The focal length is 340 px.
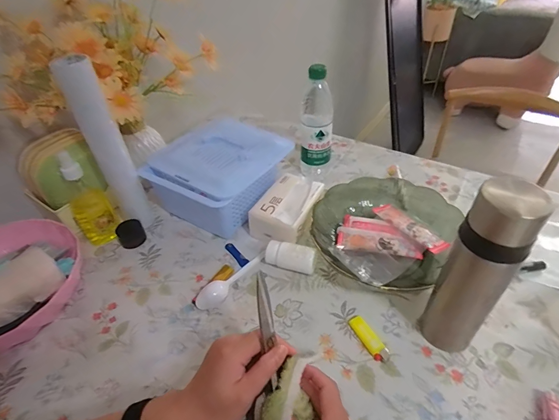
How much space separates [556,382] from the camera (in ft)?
1.34

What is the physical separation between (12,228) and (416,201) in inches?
27.76

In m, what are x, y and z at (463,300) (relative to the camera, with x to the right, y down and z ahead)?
(0.211, 0.103, 0.387)

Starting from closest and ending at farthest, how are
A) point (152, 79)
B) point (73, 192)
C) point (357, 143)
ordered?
point (73, 192) < point (152, 79) < point (357, 143)

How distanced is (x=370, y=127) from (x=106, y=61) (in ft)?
6.57

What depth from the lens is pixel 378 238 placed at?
22.37 inches

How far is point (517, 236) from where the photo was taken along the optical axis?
30.4 cm

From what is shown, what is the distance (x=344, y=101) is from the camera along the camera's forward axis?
1.80 meters

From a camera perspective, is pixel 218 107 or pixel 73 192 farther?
pixel 218 107

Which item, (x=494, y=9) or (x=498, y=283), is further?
(x=494, y=9)

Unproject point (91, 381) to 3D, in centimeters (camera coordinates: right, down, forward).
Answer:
(-24.3, 22.1, 43.6)

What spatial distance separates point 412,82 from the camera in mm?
1963

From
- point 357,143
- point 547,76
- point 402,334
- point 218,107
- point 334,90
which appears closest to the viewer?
point 402,334

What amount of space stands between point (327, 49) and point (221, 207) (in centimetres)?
126.0

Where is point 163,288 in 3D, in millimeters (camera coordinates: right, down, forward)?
(-185, 125, 540)

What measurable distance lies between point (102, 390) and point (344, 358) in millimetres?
311

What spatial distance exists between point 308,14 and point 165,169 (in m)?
1.06

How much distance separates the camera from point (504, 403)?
1.284 feet

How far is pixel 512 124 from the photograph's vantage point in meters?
2.20

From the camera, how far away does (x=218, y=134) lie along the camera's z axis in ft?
2.11

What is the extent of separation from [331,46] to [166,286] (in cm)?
136.0

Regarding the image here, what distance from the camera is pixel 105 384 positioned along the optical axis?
0.43 metres

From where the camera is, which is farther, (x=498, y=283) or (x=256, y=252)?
(x=256, y=252)
